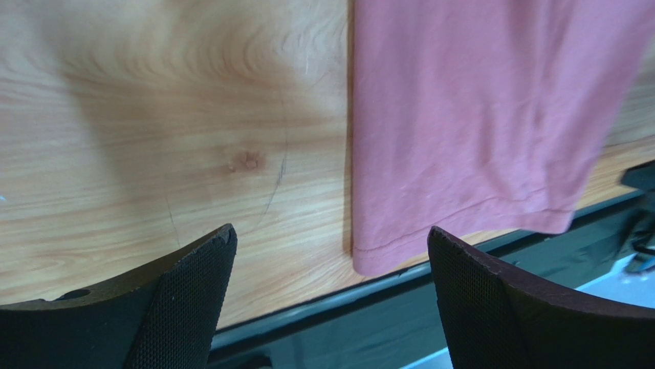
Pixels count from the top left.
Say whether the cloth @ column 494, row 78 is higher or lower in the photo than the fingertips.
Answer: higher
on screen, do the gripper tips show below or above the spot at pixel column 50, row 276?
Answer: above
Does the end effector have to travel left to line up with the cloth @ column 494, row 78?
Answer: no
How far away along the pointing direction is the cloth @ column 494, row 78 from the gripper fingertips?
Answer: 8.9 centimeters
